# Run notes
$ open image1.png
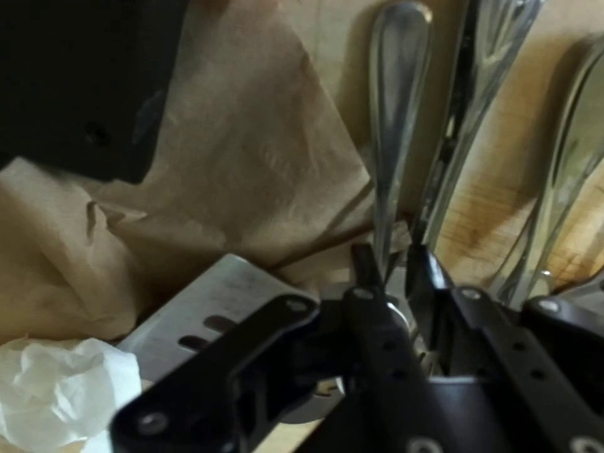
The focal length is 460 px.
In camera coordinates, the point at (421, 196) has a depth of 172 millimeters.
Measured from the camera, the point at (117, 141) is 109 millimeters away.
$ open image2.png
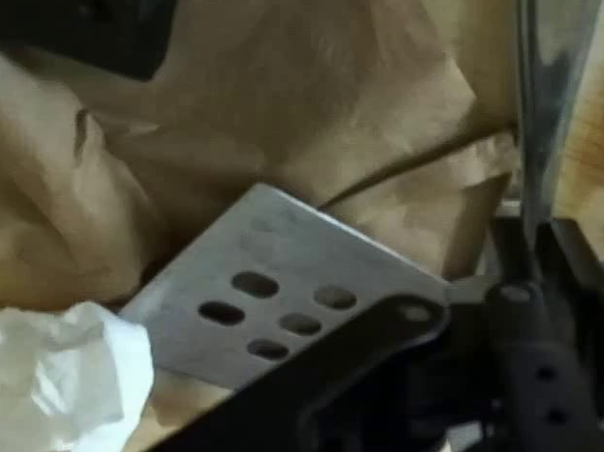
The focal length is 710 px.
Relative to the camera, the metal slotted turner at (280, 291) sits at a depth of 222 millimeters.
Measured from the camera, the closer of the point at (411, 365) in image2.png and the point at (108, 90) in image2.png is the point at (411, 365) in image2.png.
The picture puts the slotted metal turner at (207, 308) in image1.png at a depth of 186 millimeters.
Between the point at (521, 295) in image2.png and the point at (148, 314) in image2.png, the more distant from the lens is the point at (148, 314) in image2.png.
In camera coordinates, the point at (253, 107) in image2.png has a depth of 194 millimeters.
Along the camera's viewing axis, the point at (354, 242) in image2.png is 206 millimeters out.
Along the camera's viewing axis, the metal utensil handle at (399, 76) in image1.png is 144 millimeters out.
